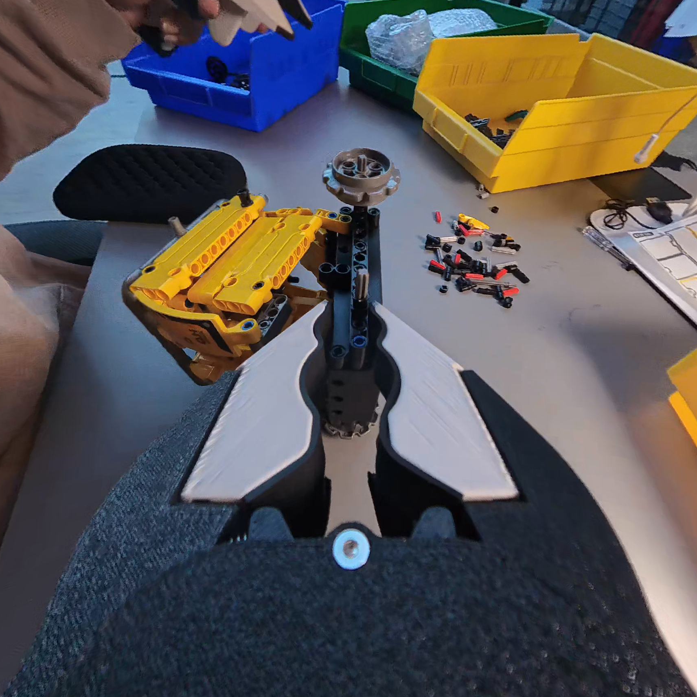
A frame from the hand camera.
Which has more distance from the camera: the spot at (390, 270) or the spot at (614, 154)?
the spot at (614, 154)
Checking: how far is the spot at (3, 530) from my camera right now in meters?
0.187 m
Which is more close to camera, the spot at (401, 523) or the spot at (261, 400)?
the spot at (261, 400)
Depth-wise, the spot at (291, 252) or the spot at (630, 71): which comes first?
the spot at (291, 252)
